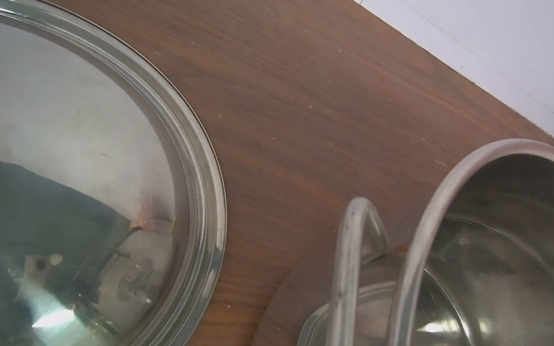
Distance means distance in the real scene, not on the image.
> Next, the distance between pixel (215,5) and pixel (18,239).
~10.0 in.
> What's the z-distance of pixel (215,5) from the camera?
~13.7 in.
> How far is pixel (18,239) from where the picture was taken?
~7.1 in.
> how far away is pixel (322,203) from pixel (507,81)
~16.0 in.
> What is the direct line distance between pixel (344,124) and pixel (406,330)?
~10.8 in.
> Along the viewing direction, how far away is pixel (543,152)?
~6.5 in.
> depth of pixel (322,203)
~12.2 in.
